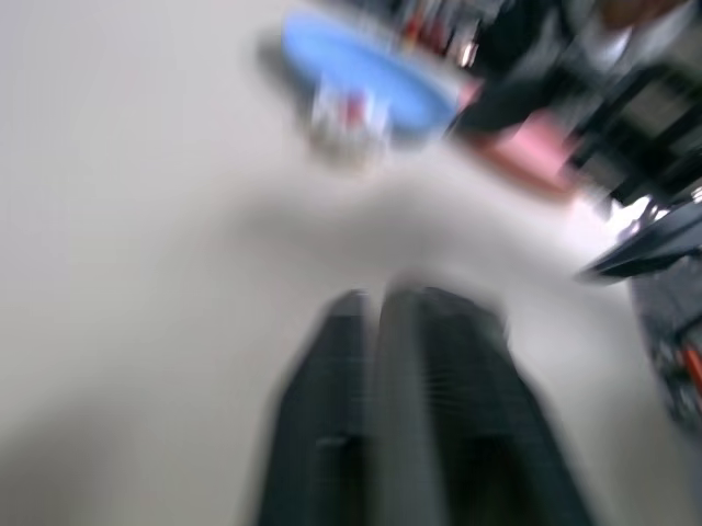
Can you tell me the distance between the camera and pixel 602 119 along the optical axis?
0.648 feet

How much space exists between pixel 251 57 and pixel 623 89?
1.066 feet

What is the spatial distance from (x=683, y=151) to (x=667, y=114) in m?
0.017

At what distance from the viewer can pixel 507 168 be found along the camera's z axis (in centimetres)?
45.5

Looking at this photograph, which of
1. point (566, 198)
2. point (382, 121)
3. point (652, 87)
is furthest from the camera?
point (566, 198)

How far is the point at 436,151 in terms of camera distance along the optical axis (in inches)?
16.44

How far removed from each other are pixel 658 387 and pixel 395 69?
16.78 inches

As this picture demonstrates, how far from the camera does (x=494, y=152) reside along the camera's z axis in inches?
17.97

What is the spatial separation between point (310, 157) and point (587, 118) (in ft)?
0.598

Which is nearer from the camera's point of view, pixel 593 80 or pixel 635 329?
pixel 593 80

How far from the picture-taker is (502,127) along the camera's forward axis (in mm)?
208

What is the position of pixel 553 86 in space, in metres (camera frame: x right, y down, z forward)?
(0.097, -0.087, 0.208)

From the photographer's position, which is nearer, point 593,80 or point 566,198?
point 593,80

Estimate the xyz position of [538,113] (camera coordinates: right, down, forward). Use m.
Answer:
(0.092, -0.076, 0.213)

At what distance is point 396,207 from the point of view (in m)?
0.314

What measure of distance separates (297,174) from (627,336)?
269 millimetres

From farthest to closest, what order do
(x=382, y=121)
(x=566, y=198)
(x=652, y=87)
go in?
1. (x=566, y=198)
2. (x=382, y=121)
3. (x=652, y=87)

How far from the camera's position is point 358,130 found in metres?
0.314

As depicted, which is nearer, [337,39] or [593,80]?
[593,80]

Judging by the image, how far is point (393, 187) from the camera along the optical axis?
1.089ft

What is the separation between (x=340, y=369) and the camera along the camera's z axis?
0.066 meters

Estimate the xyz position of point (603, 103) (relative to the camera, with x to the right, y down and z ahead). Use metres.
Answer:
(0.114, -0.074, 0.195)
